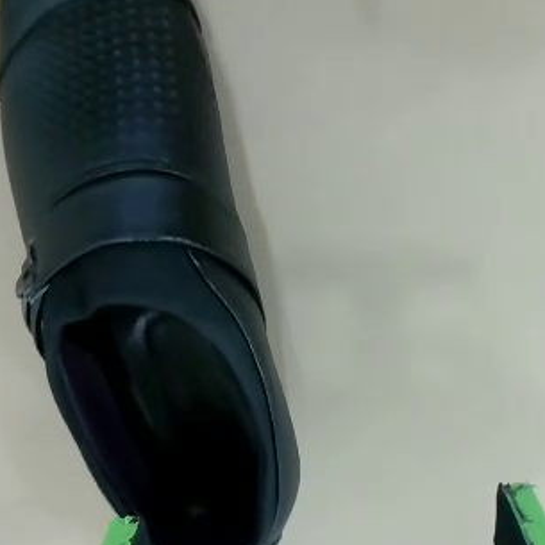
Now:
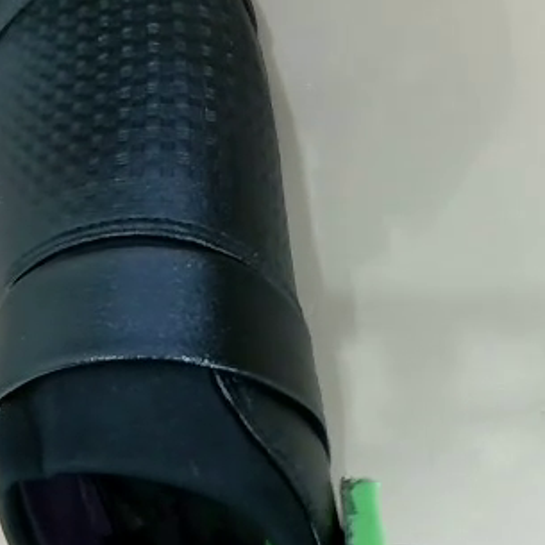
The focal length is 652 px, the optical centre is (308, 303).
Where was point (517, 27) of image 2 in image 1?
[414, 23]
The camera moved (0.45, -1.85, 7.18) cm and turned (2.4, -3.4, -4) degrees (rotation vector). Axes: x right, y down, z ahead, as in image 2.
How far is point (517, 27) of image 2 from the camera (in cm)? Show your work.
In image 1: (414, 23)
Lens distortion: too large to triangulate
Estimated depth ≈ 16.0 cm
